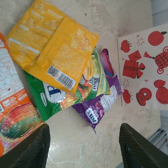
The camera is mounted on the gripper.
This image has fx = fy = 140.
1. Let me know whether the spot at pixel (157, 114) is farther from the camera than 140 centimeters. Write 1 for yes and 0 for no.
0
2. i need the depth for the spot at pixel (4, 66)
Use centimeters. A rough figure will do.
18 centimeters
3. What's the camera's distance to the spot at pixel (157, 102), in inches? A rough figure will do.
13 inches
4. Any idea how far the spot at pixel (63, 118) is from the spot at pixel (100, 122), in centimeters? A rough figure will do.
12 centimeters
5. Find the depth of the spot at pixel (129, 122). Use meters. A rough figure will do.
0.45 meters
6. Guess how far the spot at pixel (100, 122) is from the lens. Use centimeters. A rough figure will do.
34 centimeters
